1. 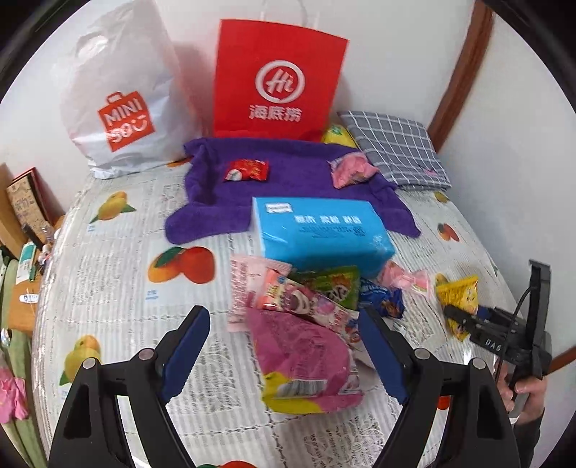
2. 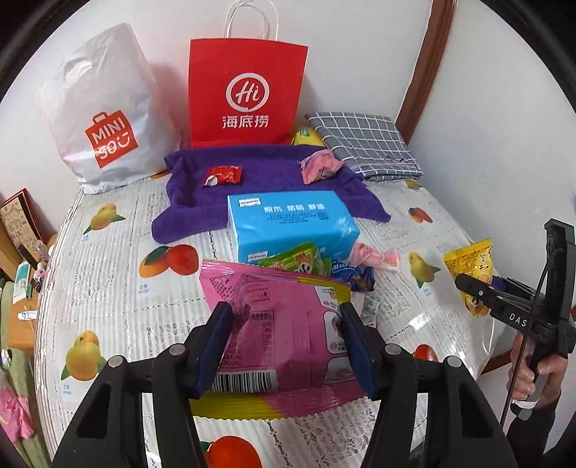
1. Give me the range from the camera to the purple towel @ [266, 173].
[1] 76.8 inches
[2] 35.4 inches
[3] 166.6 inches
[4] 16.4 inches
4
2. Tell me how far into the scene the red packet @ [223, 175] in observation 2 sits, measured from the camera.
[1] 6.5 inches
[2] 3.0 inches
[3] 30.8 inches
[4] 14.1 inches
4
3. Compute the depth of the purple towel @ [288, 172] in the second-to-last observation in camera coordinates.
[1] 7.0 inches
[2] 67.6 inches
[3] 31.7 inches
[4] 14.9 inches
4
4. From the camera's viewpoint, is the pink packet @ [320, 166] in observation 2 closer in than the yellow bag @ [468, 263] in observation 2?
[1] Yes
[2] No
2
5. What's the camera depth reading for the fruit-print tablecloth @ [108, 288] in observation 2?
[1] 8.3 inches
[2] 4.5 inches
1
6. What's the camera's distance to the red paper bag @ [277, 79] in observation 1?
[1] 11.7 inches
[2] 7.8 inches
1
